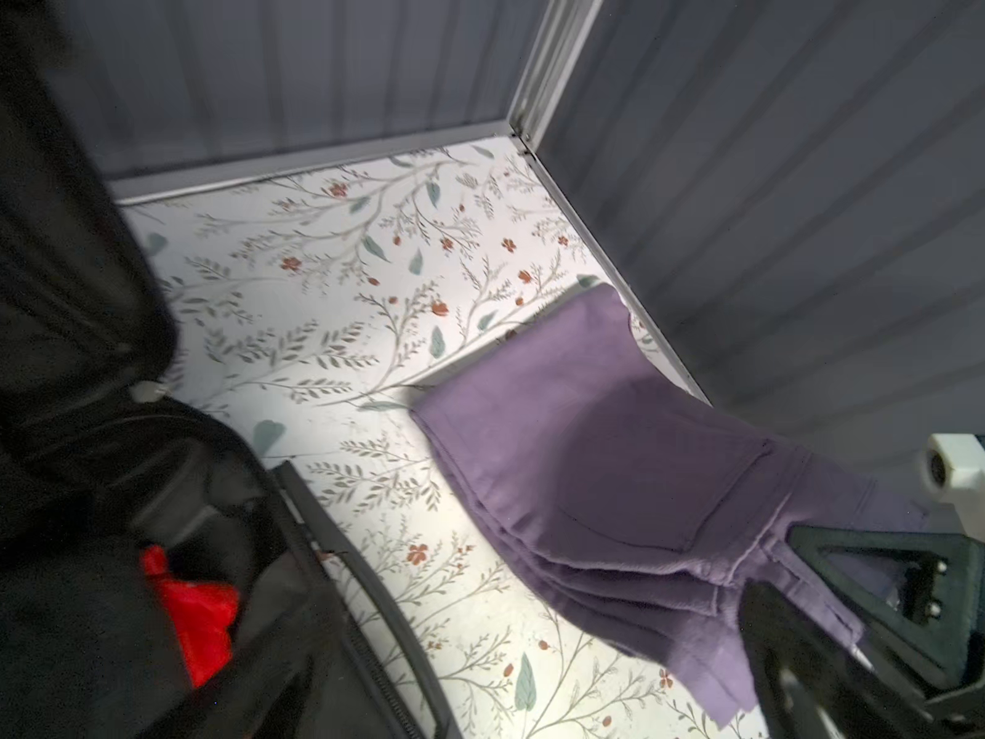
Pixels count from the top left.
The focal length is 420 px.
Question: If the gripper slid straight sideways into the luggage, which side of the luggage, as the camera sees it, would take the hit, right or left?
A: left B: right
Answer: B

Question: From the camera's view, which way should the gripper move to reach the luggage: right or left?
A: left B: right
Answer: A

